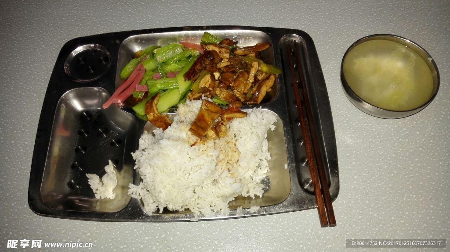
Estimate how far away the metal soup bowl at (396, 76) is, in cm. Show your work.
Edges: (340, 76), (440, 76)
Actual span ≈ 12.7 cm
Span in pixels = 440 − 340 = 100 px
Focal length ≈ 330 px
Depth = focal length × actual span ÷ span in pixels = 330 × 12.7 ÷ 100 = 41.9 cm
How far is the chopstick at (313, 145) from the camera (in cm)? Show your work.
Edges: (292, 42), (330, 226)
Actual span ≈ 23.2 cm
Span in pixels = √((330 − 292)² + (226 − 42)²) = 188 px
Depth = focal length × actual span ÷ span in pixels = 330 × 23.2 ÷ 188 = 40.7 cm
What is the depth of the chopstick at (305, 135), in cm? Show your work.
Edges: (286, 43), (325, 226)
Actual span ≈ 23.0 cm
Span in pixels = √((325 − 286)² + (226 − 43)²) = 187 px
Depth = focal length × actual span ÷ span in pixels = 330 × 23.0 ÷ 187 = 40.6 cm
